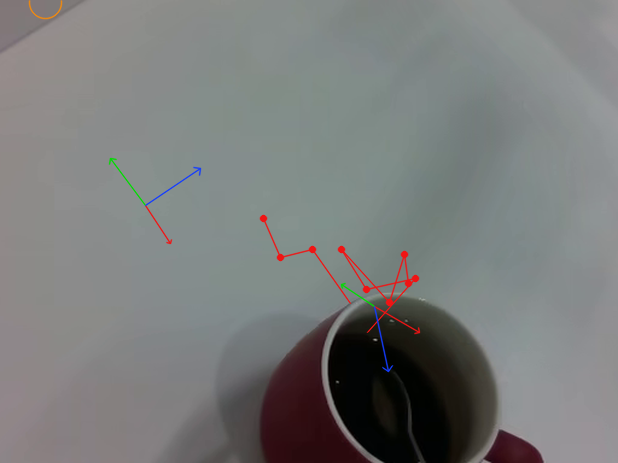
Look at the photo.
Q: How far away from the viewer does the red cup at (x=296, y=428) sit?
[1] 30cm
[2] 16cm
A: 1
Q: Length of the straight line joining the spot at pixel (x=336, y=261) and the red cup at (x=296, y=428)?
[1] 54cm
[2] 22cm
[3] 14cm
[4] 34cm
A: 3
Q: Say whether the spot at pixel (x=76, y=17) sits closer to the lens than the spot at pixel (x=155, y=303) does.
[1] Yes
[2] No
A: 2
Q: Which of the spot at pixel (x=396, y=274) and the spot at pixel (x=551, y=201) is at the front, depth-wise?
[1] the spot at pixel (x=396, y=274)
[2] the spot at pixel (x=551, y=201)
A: 1
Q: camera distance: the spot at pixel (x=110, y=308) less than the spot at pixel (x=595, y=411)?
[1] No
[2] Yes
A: 2
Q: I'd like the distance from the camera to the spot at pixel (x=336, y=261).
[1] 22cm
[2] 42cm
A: 2
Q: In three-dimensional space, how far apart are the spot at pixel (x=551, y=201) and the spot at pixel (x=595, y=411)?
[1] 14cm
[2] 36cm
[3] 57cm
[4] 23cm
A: 1
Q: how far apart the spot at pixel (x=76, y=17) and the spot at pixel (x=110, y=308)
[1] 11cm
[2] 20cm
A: 2
